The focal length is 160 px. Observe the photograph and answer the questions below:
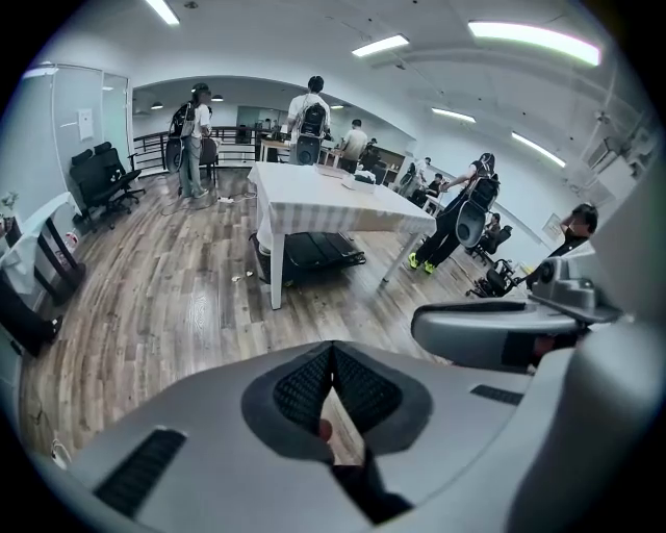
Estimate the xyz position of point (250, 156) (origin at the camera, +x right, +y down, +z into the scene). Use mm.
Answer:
(-2044, -2721, 3190)

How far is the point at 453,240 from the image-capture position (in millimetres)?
1573

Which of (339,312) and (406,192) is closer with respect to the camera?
(339,312)

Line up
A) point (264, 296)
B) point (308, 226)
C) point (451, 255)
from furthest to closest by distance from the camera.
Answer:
point (451, 255) → point (264, 296) → point (308, 226)

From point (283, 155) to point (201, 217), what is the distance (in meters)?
2.951

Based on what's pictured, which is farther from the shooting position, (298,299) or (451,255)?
(451,255)

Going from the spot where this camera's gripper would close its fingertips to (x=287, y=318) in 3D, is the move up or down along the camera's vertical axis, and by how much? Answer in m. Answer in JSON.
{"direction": "down", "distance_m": 0.289}

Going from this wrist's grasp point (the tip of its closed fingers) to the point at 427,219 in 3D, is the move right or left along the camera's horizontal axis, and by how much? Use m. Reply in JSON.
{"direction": "right", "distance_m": 0.652}

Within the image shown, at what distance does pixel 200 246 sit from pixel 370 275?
1.627 m

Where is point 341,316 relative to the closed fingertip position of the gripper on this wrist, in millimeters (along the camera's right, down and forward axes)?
(60, 317, 989)

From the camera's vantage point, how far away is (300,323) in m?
0.977

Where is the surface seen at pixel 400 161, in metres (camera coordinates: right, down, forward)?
(2.445, -3.762, 4.822)

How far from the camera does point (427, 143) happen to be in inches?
150.89

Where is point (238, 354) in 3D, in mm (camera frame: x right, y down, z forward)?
(-517, 491, 726)

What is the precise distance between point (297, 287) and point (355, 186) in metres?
0.816

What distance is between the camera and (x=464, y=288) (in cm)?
189.9

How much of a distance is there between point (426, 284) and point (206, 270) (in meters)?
2.178

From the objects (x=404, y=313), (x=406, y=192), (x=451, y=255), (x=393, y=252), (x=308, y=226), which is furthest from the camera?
(x=406, y=192)

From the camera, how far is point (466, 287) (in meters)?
1.941

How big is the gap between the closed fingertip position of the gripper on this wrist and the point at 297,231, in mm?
578

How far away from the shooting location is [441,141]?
3427mm

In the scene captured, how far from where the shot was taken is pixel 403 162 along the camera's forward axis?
4.823 metres

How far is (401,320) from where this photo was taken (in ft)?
4.009

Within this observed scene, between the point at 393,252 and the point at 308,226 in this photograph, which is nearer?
the point at 308,226

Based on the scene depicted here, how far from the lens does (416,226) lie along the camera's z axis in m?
0.980

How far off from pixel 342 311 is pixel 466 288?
208.2cm

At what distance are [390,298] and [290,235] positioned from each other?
105.8 cm
